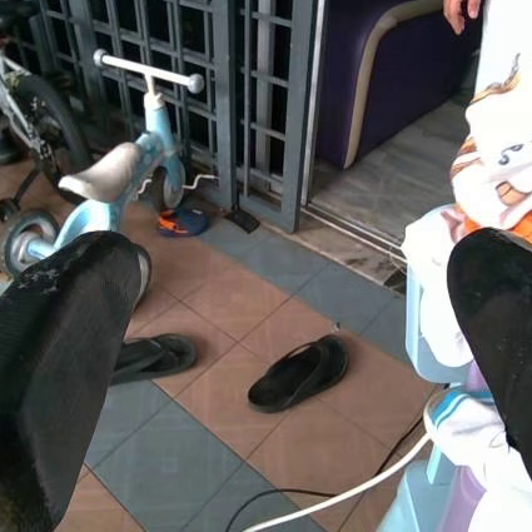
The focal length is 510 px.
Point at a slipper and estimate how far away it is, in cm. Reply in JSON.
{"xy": [298, 372], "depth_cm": 98.2}
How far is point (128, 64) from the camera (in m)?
1.211
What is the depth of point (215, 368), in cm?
103.5
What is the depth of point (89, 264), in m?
0.080
